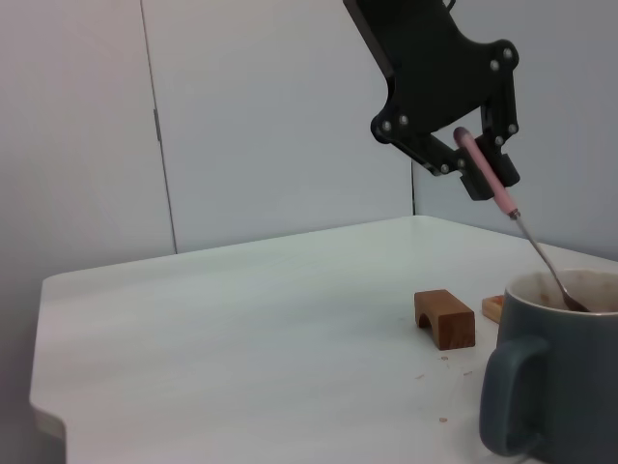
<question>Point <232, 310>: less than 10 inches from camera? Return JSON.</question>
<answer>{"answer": false}</answer>
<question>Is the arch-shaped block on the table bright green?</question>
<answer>No, it is brown</answer>
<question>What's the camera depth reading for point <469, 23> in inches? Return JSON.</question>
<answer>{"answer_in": 32.1}</answer>
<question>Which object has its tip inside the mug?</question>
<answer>The spoon with the pink handle</answer>
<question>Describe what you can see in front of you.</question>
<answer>A black robot gripper holds a pink-handled utensil in a dark blue-grey mug on a white table, with a brown arch-shaped block and another wooden piece nearby and pale panels behind.</answer>
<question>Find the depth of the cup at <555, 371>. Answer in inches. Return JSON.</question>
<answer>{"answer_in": 11.6}</answer>
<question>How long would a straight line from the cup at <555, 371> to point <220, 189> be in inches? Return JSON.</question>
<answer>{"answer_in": 25.6}</answer>
